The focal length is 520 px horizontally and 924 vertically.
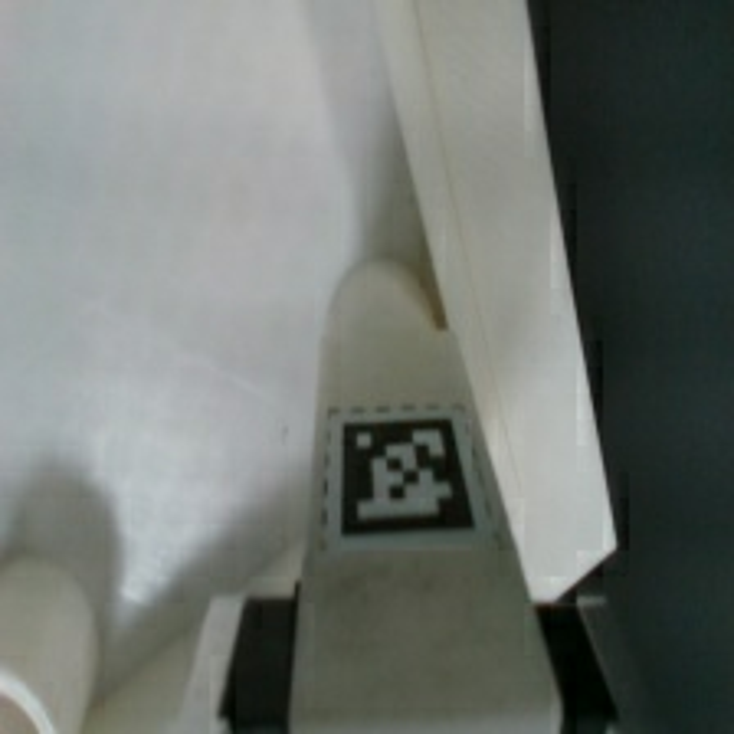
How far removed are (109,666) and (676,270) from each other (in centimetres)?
17.5

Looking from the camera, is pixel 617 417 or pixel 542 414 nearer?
pixel 542 414

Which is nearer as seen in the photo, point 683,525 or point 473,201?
point 473,201

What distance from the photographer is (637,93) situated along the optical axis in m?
0.140

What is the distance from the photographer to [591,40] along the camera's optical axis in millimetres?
137

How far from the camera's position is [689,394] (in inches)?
6.39

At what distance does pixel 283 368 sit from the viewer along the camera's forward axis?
0.150 m

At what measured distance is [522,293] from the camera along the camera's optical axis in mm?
120

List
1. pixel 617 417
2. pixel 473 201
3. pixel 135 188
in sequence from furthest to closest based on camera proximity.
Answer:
pixel 617 417 → pixel 135 188 → pixel 473 201

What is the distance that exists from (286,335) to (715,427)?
0.136 metres

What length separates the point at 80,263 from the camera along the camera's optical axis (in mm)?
139

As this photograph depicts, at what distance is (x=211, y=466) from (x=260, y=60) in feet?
0.222

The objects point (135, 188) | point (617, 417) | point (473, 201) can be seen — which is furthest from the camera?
point (617, 417)

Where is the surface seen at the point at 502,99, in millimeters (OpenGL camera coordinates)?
(28, 31, -110)

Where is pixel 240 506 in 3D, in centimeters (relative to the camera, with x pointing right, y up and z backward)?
(-4.0, -2.5, -15.7)

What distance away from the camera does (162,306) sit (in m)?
0.143

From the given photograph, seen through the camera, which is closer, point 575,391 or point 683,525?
point 575,391

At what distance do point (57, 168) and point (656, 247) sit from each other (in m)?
0.164

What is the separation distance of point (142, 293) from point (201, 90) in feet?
0.118

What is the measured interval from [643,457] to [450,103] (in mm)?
102

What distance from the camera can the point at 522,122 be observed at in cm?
11.1

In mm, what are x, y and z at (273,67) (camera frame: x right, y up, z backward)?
(-25, 42, -131)

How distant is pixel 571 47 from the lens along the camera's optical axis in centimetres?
13.6
